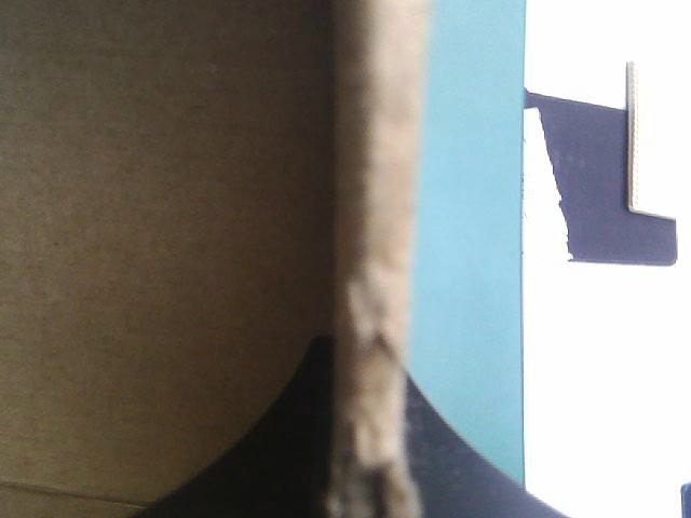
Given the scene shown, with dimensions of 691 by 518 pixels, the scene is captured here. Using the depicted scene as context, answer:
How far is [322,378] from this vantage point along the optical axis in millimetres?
97

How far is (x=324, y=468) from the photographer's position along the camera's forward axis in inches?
2.81

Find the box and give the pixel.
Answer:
(163, 216)

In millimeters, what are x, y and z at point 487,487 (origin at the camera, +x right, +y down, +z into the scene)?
(18, 31, 66)

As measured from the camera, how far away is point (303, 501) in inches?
2.43

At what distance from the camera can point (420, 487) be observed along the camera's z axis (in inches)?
2.63

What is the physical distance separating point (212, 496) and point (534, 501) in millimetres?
38

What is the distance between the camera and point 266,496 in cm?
6.2

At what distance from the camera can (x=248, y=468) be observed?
7.0 centimetres

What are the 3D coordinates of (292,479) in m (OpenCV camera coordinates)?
(-0.007, 0.031, 0.067)

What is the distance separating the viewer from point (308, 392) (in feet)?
0.302

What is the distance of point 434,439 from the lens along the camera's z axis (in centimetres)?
7.9
